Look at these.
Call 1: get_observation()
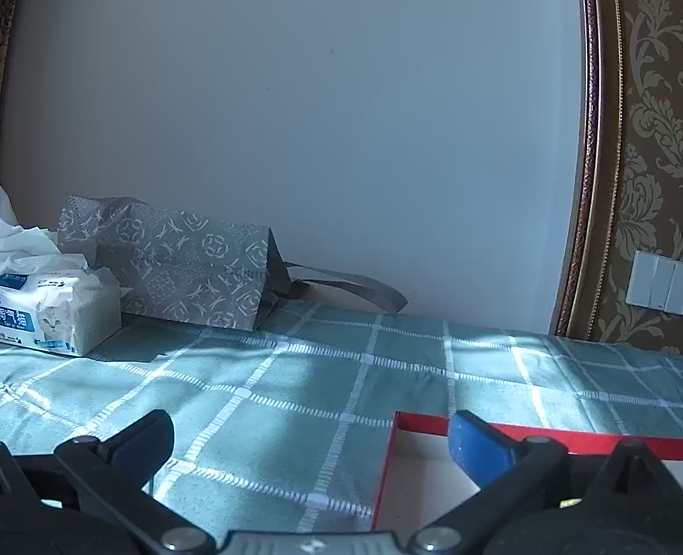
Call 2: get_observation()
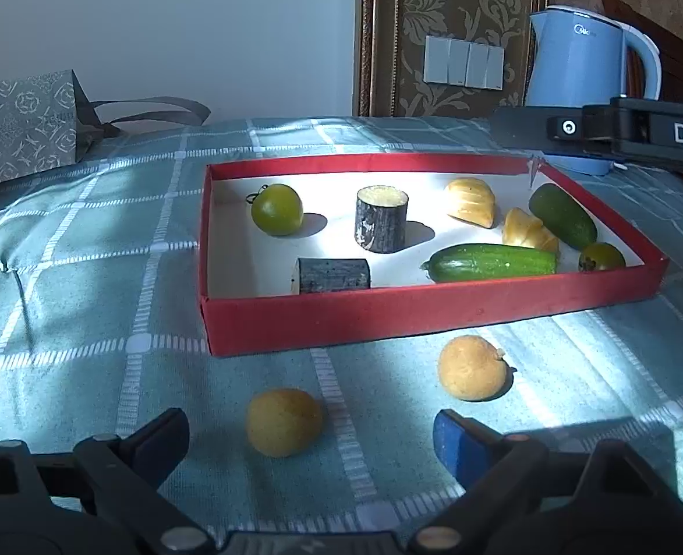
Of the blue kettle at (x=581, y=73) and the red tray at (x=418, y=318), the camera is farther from the blue kettle.
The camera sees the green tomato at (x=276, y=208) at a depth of 277 millimeters.
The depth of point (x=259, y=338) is 192 millimeters.
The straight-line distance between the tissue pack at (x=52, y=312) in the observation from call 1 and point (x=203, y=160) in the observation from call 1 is 471 millimeters.
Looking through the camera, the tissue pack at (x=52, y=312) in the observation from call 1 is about 345 millimeters away.
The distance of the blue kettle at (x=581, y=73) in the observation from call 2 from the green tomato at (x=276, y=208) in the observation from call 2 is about 472 millimeters.
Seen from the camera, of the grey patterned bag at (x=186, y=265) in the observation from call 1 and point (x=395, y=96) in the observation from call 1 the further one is point (x=395, y=96) in the observation from call 1.
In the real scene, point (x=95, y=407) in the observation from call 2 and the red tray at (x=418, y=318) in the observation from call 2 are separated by 155 millimeters, point to point.
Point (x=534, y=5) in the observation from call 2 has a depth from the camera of 679 millimeters.
